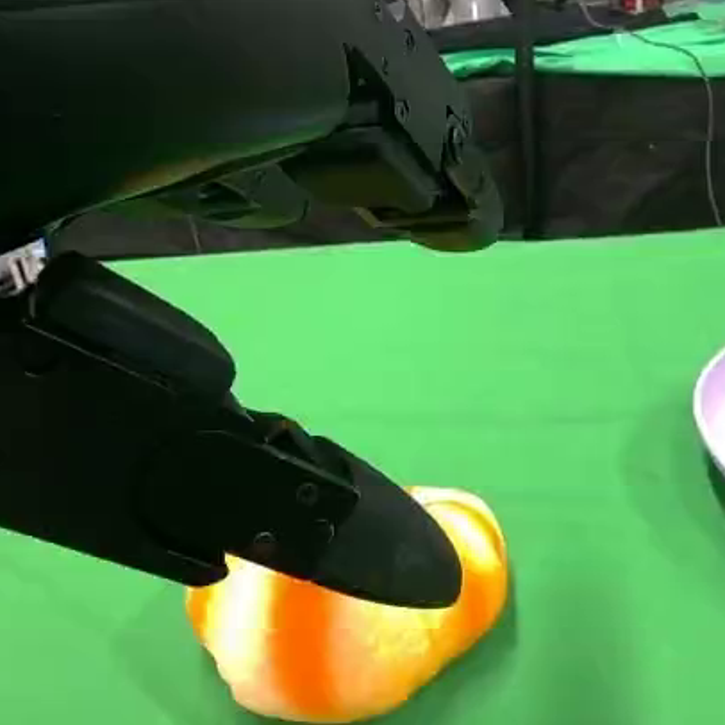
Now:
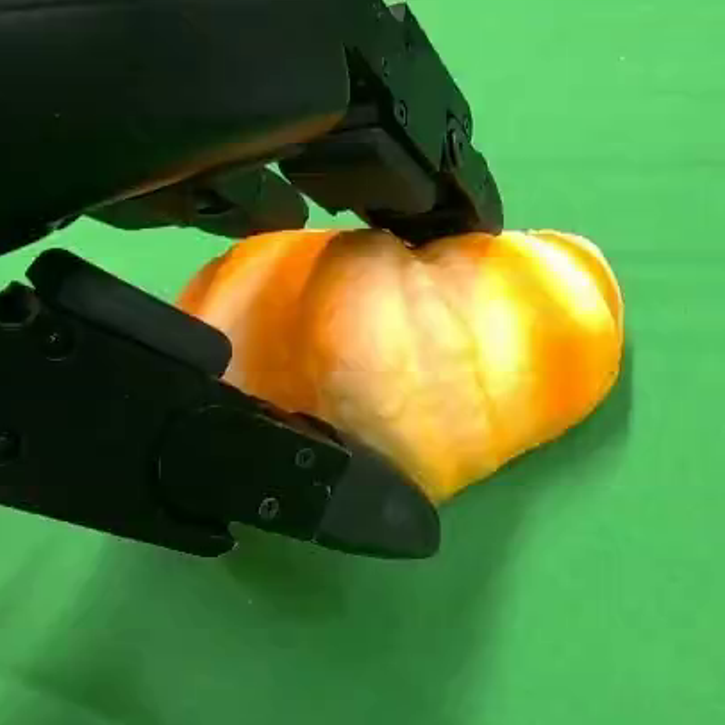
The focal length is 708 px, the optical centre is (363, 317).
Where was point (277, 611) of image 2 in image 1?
out of view
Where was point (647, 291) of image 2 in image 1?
[522, 530]
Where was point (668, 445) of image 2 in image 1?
[544, 651]
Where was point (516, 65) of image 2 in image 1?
[411, 327]
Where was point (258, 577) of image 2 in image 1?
out of view
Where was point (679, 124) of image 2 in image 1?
[535, 385]
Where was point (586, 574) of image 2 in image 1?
out of view
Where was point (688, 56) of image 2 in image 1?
[538, 323]
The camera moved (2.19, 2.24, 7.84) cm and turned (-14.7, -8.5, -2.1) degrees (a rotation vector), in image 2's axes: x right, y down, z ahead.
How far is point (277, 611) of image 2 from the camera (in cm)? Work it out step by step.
Same point in image 1: out of view, so can't triangulate
Depth by eye ≈ 13.9 cm
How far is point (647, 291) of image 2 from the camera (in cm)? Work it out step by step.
Same point in image 1: (522, 530)
Lens distortion: small
Without the rotation = (522, 530) rotated by (14.7, 8.5, 2.1) degrees = (623, 355)
Disparity in y = 355 - 291 = 64 px
Pixels from centre = 355 - 317 = 38 px
Depth = (focal length · move down - pixels from centre · move ahead) / disparity = (708 · 2.24 - 38 · 7.84) / 64 = (1585.92 - 297.92) / 64 = 1288 / 64 = 20.1 cm
